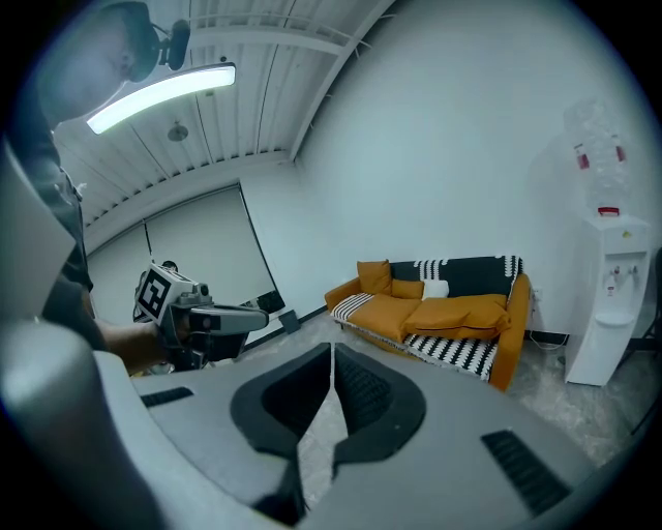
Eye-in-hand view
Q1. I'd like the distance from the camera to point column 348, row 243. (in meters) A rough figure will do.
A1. I'd estimate 2.15 m.

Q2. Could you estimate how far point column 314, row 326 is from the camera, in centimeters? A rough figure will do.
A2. Maybe 221 cm.

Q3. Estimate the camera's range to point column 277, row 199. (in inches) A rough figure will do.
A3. 93 in from the camera.

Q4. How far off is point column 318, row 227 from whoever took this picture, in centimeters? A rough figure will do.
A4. It's roughly 265 cm from the lens.

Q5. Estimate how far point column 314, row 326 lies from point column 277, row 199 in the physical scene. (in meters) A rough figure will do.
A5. Straight line: 2.09 m.

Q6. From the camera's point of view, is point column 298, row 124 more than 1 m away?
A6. yes

